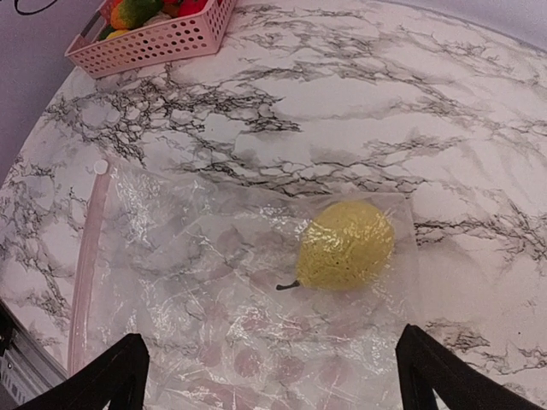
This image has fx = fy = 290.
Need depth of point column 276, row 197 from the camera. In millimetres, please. 305 mm.
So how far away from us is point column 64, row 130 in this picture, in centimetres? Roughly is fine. 43 cm.
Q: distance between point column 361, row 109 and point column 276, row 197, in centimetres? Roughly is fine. 15 cm.
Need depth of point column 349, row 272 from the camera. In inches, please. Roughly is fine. 8 in.
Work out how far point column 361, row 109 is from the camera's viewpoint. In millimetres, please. 327 mm.
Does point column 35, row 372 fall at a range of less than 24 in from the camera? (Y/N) Y.
